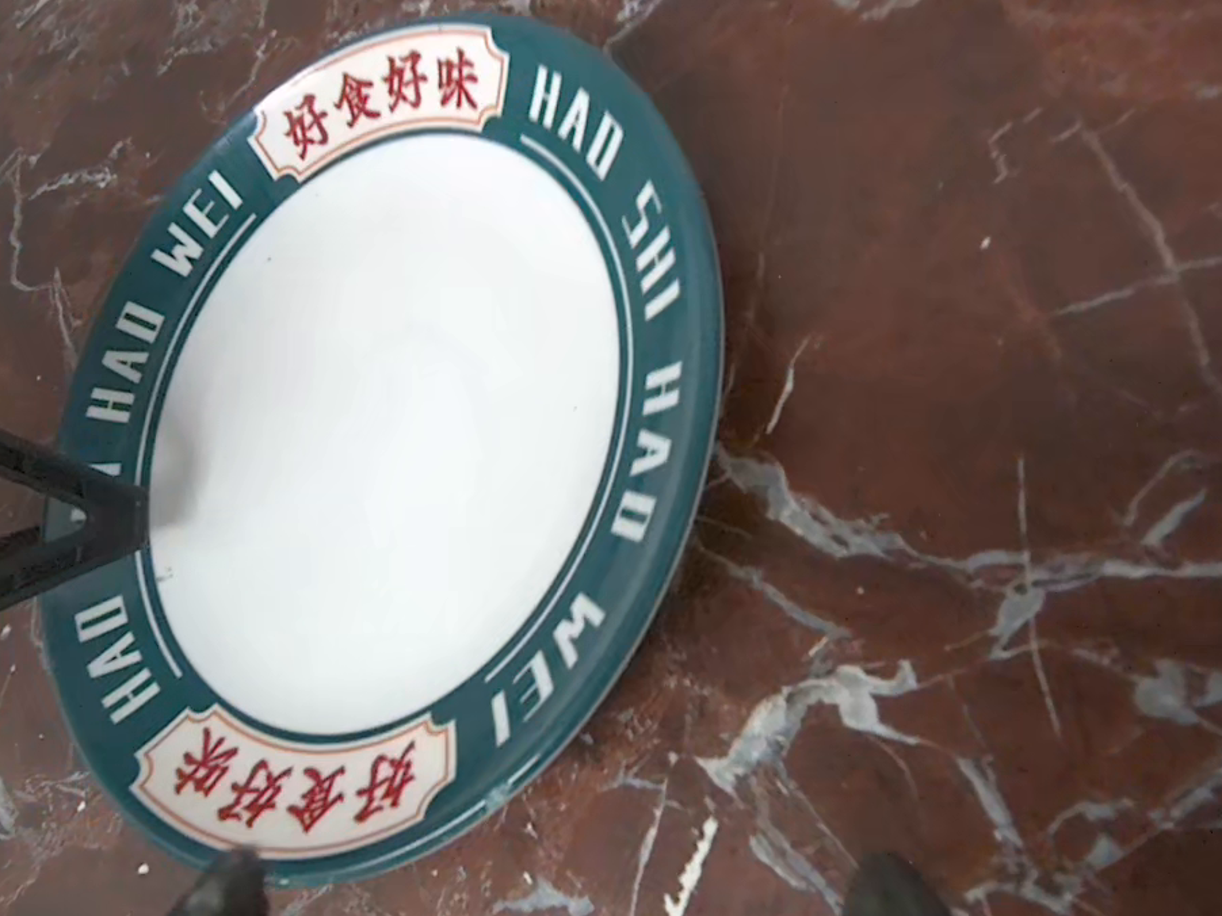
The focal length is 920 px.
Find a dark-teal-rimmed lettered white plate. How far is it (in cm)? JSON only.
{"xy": [405, 453], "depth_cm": 22.6}
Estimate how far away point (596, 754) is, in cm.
18.5
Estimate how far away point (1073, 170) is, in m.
0.178
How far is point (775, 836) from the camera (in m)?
0.165
